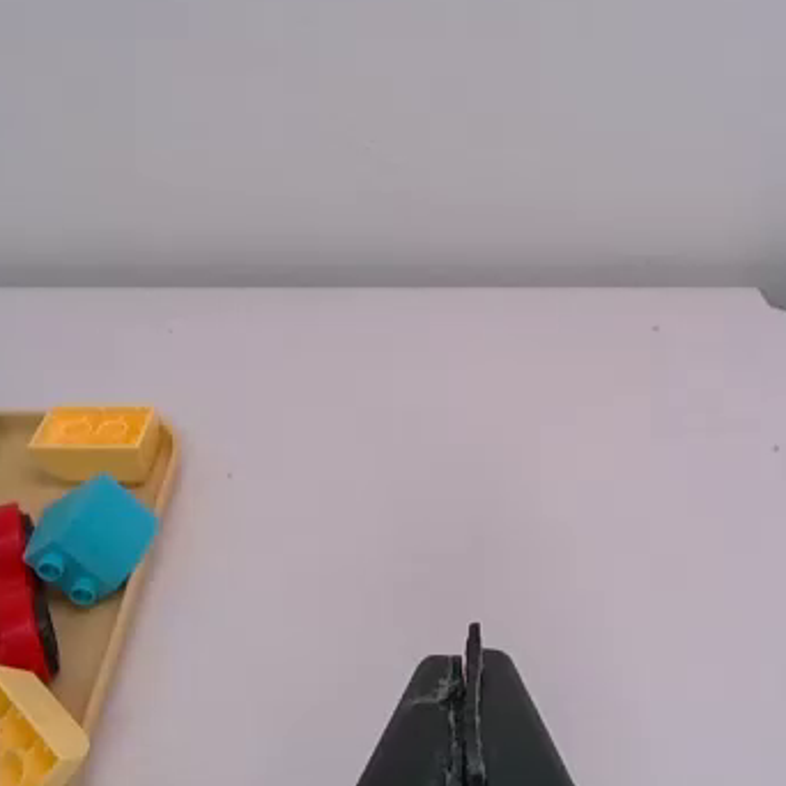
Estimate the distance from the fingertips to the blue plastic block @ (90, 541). 27.2 cm
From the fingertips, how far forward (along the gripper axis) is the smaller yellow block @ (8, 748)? 11.6 cm
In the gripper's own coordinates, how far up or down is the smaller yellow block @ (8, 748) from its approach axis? 13.9 cm down
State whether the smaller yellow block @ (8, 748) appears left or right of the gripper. left
